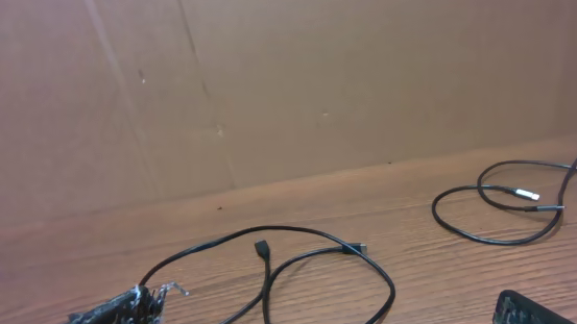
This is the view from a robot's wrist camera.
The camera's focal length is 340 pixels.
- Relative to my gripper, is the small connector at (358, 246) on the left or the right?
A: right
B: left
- A
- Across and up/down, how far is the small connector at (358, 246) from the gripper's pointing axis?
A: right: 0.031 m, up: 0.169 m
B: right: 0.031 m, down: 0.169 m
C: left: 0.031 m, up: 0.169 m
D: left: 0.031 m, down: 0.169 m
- B
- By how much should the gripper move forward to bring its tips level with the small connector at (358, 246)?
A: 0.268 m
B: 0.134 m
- A
